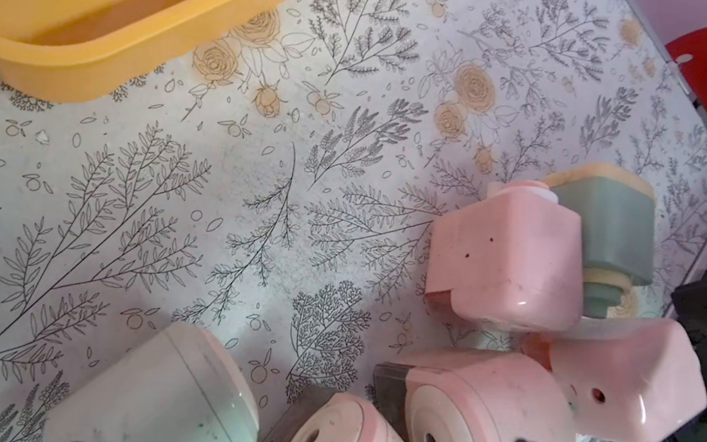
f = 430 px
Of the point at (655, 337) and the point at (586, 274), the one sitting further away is the point at (586, 274).
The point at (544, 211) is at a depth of 9.3in.
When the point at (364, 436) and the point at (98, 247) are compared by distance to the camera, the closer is the point at (364, 436).
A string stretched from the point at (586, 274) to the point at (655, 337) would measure 2.0in.
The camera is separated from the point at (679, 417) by 8.2in.
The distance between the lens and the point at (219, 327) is 9.0in.
